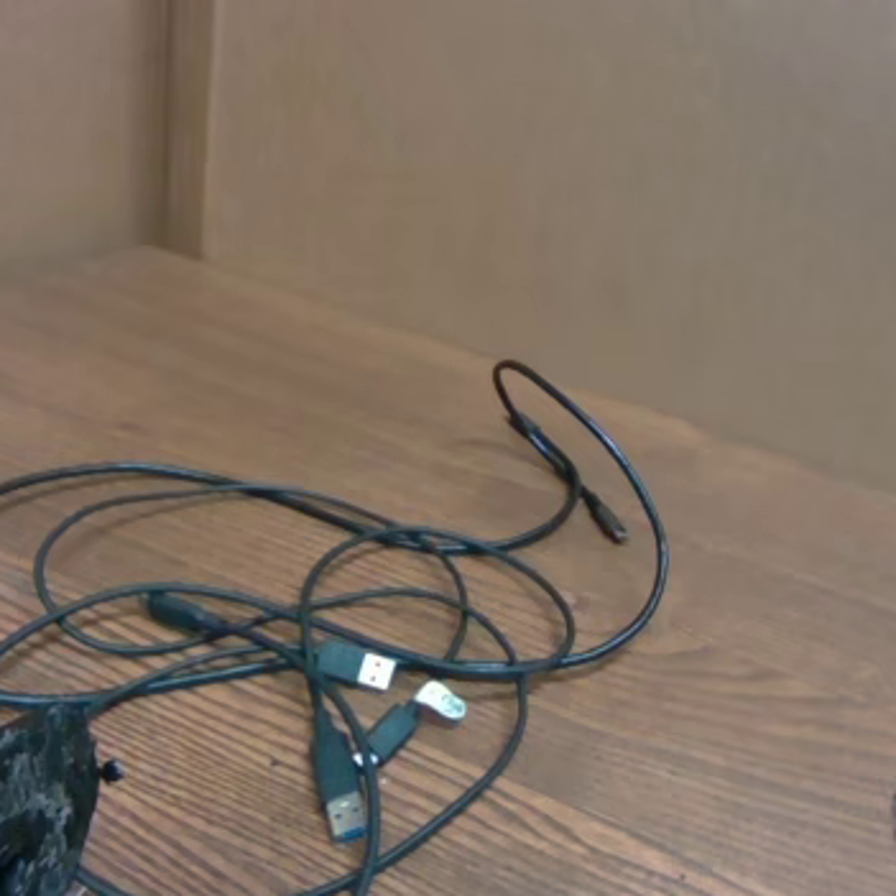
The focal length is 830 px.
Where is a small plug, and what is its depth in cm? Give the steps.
Pixel: (350, 664)
Edges: (317, 653), (392, 678)
Size in the image = sqrt((392 - 317)**2 + (678 - 653)**2) = 79 px
True size ~ 3.2 cm
Depth = focal length * true size / size in the image = 830 * 3.2 / 79 = 33.6 cm
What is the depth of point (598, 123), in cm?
56.8
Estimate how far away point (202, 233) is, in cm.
71.8
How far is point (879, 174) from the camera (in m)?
0.523
